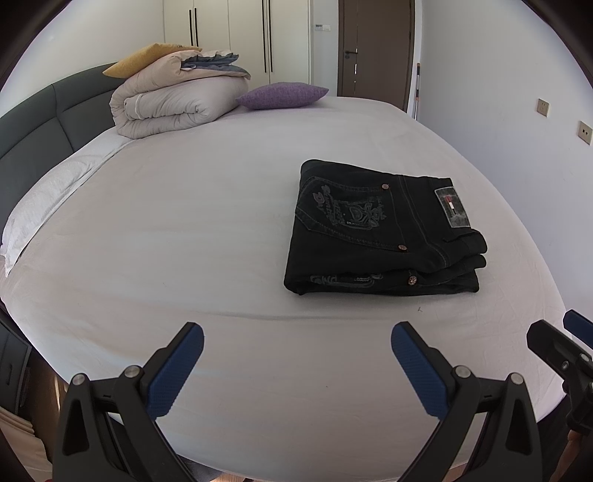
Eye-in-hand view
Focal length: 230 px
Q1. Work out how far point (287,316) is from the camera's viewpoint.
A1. About 21.5cm.

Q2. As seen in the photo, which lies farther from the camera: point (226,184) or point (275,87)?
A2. Point (275,87).

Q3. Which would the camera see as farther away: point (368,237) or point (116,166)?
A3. Point (116,166).

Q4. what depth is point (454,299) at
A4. About 21.1cm.

